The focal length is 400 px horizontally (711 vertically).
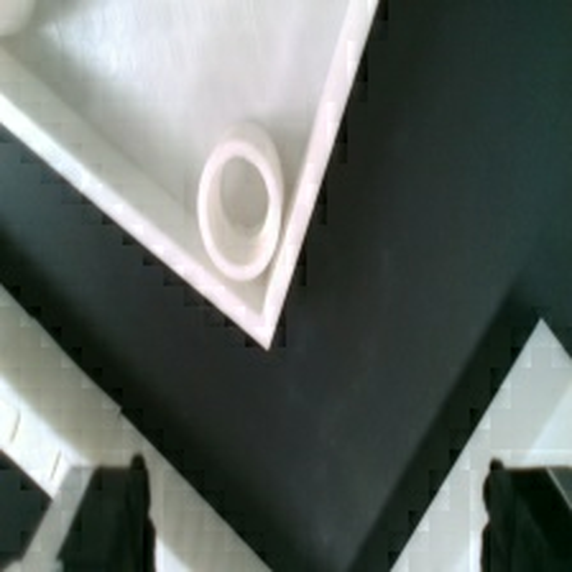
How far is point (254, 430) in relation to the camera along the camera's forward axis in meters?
0.211

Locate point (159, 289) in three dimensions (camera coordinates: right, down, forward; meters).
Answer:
(-0.064, 0.002, 0.197)

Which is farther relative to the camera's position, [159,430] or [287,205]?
[159,430]

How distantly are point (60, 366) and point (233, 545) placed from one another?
103 millimetres

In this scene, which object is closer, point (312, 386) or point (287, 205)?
point (287, 205)

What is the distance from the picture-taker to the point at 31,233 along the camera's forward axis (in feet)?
0.634

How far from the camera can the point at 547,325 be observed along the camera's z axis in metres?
0.193

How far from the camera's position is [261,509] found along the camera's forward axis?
221mm

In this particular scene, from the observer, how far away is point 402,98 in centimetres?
17.4

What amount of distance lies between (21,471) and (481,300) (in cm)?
24.5

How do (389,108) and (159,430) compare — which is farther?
(159,430)

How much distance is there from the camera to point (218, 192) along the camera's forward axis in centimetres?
16.7

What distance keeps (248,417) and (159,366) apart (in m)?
0.048

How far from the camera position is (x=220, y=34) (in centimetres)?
17.1

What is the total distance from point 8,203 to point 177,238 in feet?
0.296

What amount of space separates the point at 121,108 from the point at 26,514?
147mm

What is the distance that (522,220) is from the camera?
183mm

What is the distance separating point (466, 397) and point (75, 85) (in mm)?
200

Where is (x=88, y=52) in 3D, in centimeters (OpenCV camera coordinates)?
(-8.7, -5.5, 17.4)

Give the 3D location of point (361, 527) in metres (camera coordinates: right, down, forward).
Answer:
(0.039, 0.076, 0.221)

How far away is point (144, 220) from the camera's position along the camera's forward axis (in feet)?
0.529
